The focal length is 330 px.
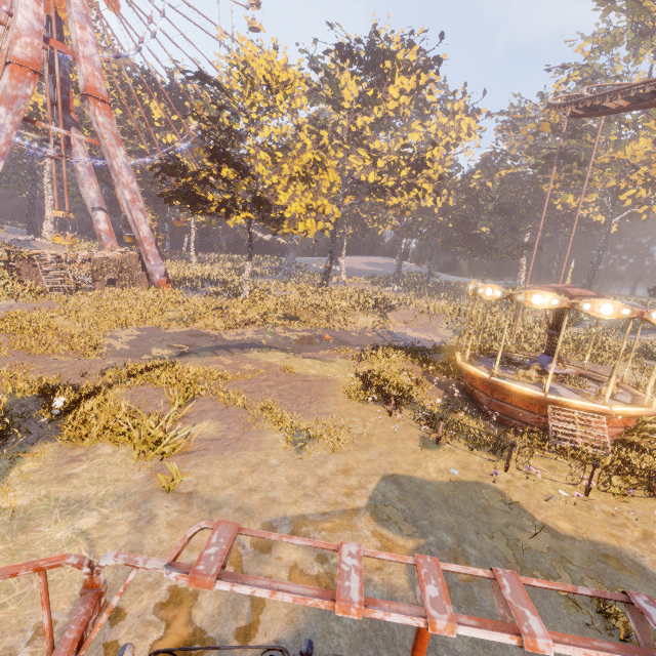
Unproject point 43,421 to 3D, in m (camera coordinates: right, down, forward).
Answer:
(-7.65, 2.52, 8.82)

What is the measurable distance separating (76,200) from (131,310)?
3088 inches

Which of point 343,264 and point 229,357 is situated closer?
point 229,357

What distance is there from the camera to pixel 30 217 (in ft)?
170

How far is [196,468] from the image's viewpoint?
7.90 metres

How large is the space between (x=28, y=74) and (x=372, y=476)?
32.4m

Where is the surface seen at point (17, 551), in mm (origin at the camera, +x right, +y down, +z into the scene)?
(-5026, 3630, 5316)

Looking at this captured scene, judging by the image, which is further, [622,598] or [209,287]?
[209,287]

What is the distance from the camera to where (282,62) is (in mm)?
23312

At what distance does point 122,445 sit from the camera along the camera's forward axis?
328 inches

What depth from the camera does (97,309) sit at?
79.6ft

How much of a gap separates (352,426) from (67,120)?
120 ft

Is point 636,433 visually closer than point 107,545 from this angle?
No

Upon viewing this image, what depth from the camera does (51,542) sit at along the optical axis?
219 inches

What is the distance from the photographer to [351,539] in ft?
21.4

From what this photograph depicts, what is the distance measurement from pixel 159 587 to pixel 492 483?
8024 mm

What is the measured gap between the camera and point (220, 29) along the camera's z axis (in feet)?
70.9

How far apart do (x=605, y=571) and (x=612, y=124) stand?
153 feet

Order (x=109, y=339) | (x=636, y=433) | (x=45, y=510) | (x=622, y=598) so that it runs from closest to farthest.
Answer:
(x=622, y=598) < (x=45, y=510) < (x=636, y=433) < (x=109, y=339)

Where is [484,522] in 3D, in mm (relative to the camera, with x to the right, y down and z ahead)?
(3550, 4411, 7449)

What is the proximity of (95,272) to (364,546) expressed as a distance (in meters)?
32.3

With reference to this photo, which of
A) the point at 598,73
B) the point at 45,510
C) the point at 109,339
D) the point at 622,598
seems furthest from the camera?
the point at 598,73

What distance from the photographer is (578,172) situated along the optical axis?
42.2 metres
